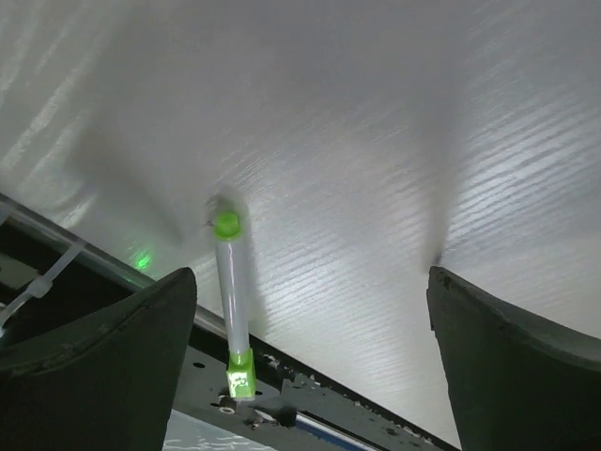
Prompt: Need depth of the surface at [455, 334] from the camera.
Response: 12 cm

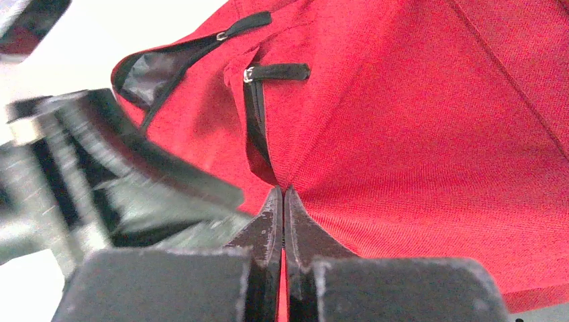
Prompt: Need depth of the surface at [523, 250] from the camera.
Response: 21 cm

